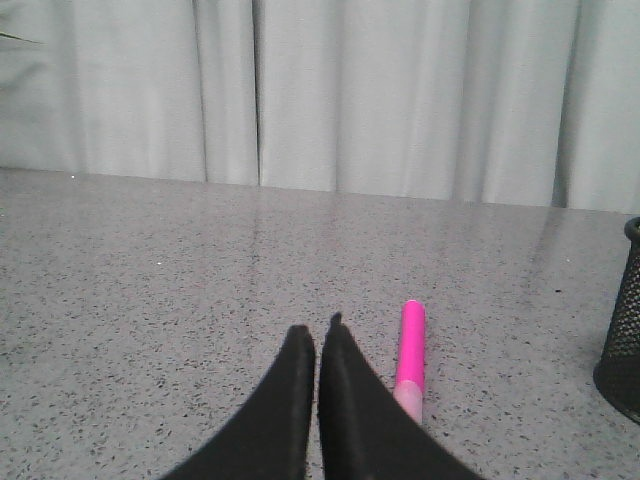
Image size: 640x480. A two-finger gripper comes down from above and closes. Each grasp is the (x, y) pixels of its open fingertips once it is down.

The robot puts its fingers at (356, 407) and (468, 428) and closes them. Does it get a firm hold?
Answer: No

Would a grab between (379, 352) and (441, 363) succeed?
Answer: Yes

